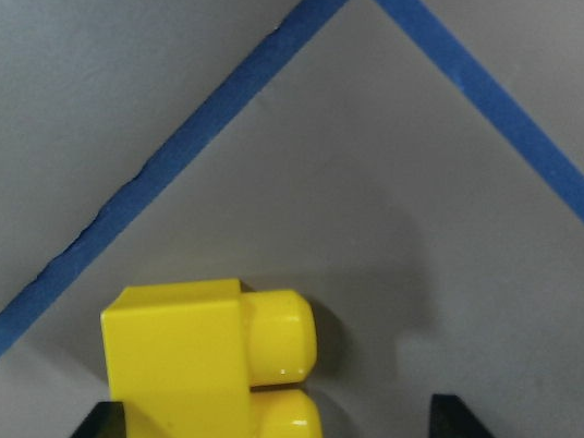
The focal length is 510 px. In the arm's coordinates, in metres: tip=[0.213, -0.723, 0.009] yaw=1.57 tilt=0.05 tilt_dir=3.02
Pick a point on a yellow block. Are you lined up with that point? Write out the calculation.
Yellow block: at (206, 379)
Going straight down, the gripper lands at: (279, 404)
Error right in the image ≈ -0.021 m
Error up in the image ≈ 0.017 m
Image right, in the arm's axes = (cos(yaw), sin(yaw)) = (cos(1.57), sin(1.57)) = (0.001, 1.000)
Image up, in the arm's axes = (-sin(yaw), cos(yaw)) = (-1.000, 0.001)
Move = error right × image right + error up × image up = -0.021 × (0.001, 1.000) + 0.017 × (-1.000, 0.001) = (-0.017, -0.021) m
Goal = tip + move = (0.213, -0.723) + (-0.017, -0.021) = (0.196, -0.744) m
Length of the move = √((-0.017)² + (-0.021)²) = 0.027 m
Lined up (within 0.02 m)? 0.027 ≥ 0.02, so no
